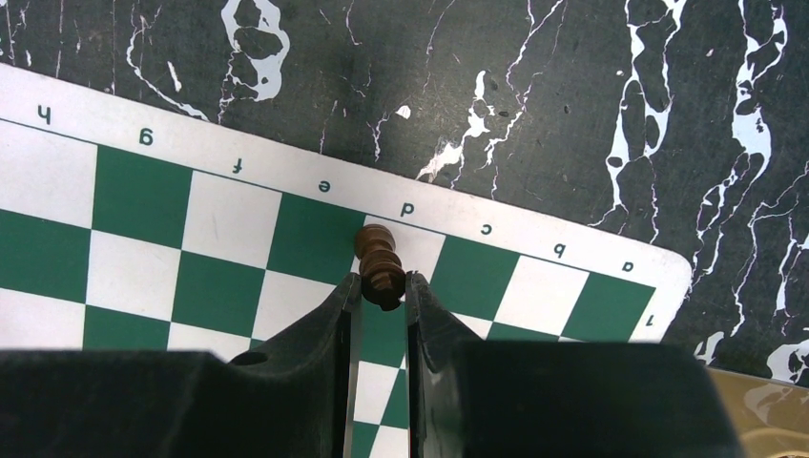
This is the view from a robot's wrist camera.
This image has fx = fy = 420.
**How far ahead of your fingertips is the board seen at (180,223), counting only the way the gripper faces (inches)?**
Around 1.4 inches to go.

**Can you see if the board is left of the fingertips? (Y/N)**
Y

